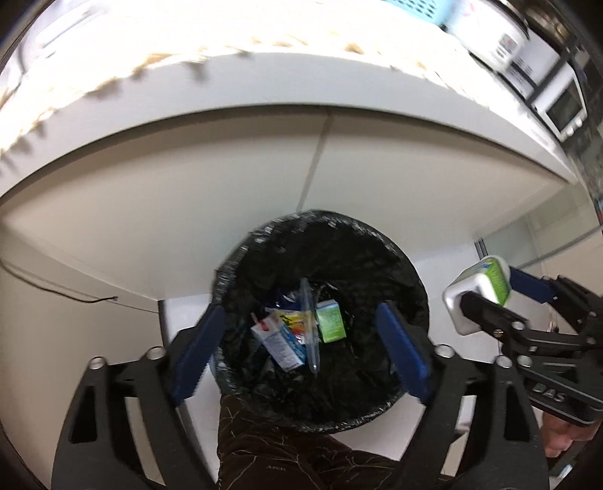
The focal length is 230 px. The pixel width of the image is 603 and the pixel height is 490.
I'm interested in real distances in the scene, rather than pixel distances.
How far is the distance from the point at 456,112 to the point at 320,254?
0.278 meters

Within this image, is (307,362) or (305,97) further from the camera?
(307,362)

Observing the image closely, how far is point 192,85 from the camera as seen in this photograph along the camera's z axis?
0.303ft

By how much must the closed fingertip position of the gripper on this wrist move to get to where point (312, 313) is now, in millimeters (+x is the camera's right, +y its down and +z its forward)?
(28, 96, 326)

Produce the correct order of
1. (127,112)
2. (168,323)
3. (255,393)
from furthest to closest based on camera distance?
(168,323) → (255,393) → (127,112)

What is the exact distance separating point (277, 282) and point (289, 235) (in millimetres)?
151

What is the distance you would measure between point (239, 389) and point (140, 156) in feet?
0.817

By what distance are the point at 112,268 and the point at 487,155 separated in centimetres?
66.2

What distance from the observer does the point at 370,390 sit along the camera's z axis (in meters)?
0.264

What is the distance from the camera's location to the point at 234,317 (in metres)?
0.271

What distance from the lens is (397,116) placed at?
168 mm

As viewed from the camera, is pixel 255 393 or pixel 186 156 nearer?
pixel 186 156

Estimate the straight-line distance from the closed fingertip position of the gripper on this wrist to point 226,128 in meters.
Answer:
0.137

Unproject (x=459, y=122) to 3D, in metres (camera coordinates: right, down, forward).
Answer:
(0.145, -0.113, 0.150)

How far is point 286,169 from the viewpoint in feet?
0.717

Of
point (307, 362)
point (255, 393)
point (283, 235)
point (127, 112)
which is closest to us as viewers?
point (127, 112)

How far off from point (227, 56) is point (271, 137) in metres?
0.092

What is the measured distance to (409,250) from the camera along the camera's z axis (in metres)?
0.682

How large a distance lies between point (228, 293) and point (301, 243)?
4.78 inches

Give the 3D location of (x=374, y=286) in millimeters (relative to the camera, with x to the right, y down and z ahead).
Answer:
(121, 62, 358)

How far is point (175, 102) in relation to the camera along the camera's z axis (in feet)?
0.322

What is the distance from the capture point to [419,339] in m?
0.077

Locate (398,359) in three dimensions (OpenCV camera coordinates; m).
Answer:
(0.041, 0.045, 0.081)

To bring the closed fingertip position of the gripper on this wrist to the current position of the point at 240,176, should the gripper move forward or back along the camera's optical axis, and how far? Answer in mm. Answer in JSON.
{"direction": "forward", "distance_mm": 81}

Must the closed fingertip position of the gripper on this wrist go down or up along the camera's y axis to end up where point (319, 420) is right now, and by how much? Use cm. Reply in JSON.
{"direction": "down", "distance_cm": 16.9}

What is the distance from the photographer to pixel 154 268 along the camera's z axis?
38.8 cm

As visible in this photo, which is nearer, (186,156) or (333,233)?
(186,156)
